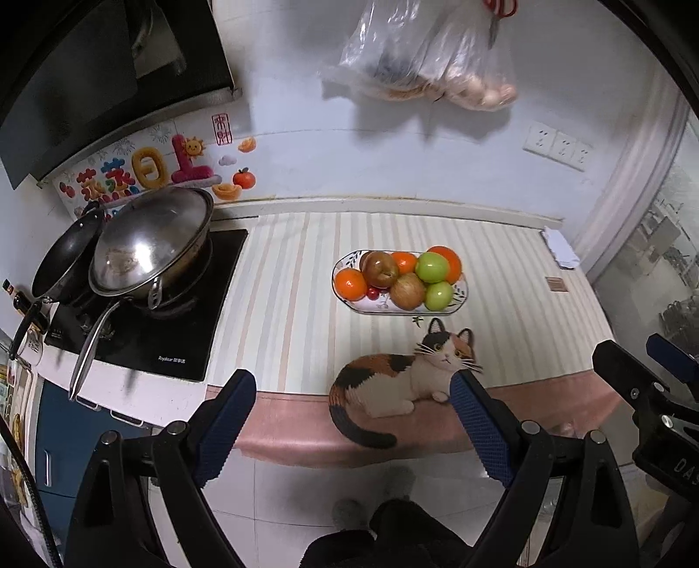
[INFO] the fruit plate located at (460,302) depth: 50.2 cm
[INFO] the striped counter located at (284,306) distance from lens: 51.7 cm
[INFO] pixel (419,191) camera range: 65.2 cm
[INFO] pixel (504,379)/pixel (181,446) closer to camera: pixel (181,446)
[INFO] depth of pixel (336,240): 62.9 cm
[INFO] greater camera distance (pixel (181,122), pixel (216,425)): pixel (181,122)
